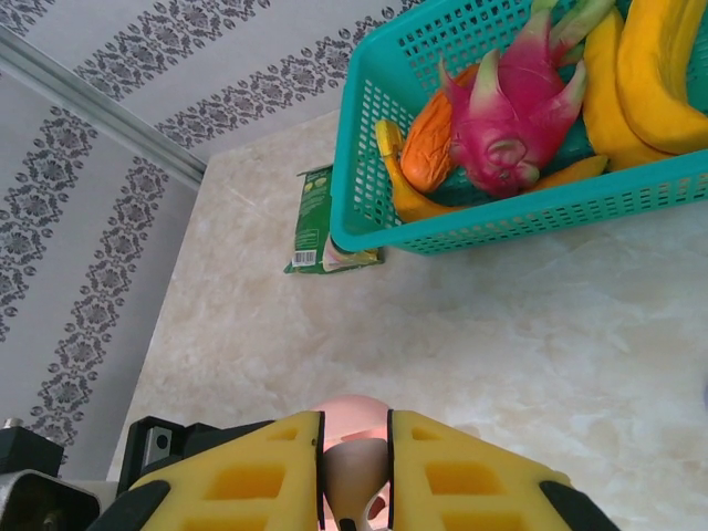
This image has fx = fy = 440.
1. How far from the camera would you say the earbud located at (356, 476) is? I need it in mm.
88 millimeters
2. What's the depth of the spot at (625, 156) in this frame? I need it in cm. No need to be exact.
33 centimeters
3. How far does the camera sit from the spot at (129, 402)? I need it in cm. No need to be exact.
70 centimeters
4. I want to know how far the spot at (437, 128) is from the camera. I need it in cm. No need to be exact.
42 centimeters
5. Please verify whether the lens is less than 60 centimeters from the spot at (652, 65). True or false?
true
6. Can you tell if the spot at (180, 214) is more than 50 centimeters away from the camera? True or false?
true
